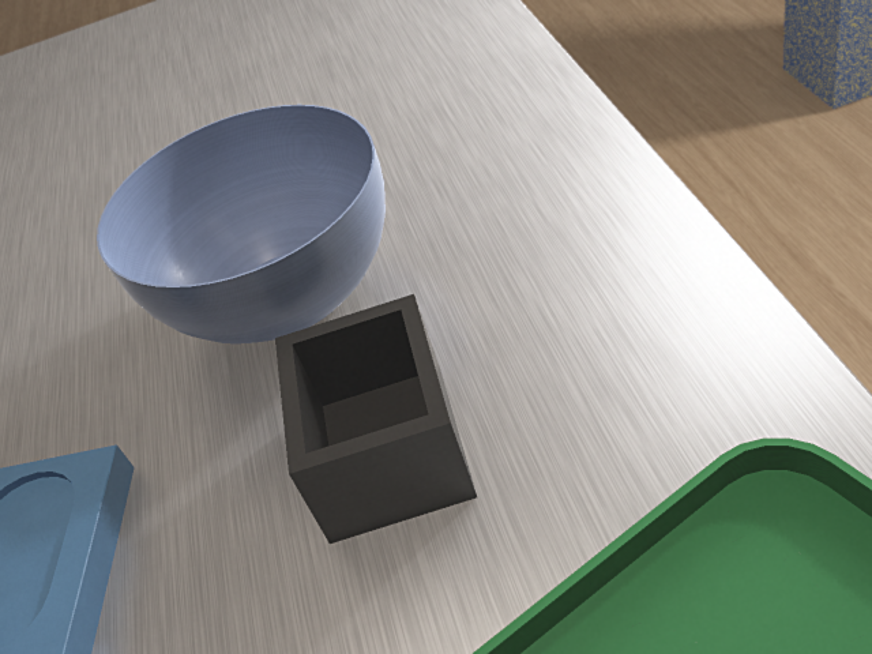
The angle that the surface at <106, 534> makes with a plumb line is 0 deg.
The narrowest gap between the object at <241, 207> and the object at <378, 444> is 0.019 m.
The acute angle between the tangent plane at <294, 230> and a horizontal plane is 38 deg.
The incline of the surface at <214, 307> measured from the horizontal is 85 deg.
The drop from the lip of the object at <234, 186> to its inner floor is 0.075 m.
